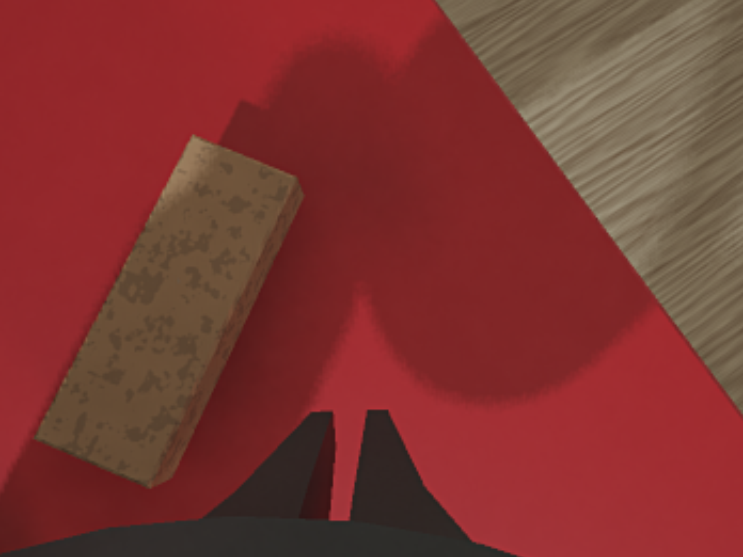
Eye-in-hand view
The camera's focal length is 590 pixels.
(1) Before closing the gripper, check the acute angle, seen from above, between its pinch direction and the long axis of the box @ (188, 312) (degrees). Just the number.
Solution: 66
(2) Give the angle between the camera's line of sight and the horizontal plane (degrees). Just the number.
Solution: 80
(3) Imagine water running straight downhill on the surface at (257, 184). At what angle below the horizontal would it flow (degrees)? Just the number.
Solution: 0
